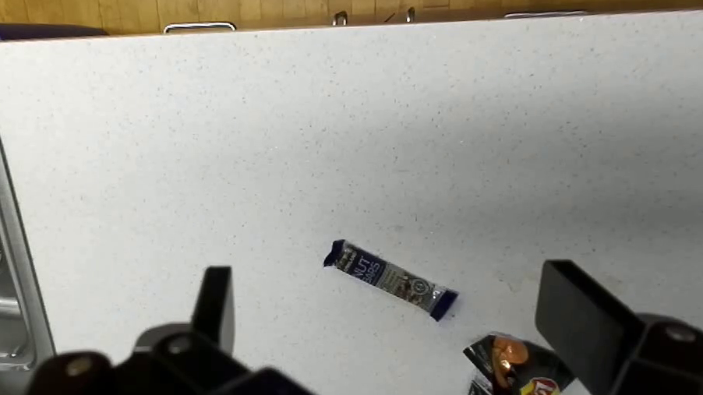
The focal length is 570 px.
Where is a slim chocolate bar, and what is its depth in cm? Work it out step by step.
Position in the image: (391, 280)
Edge pixels: (331, 250), (450, 308)
Size in the image = √((450 - 331)² + (308 - 250)²) = 132 px
Real size ≈ 16.5 cm
Depth = focal length · real size / size in the image = 570 · 16.5 / 132 = 71.2 cm
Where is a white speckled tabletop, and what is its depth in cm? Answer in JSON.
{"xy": [149, 180], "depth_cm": 75.5}
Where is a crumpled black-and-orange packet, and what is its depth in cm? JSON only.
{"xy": [528, 372], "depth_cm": 72.3}
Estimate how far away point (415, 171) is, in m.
0.659
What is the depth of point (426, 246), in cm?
69.0
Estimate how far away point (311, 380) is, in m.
0.812
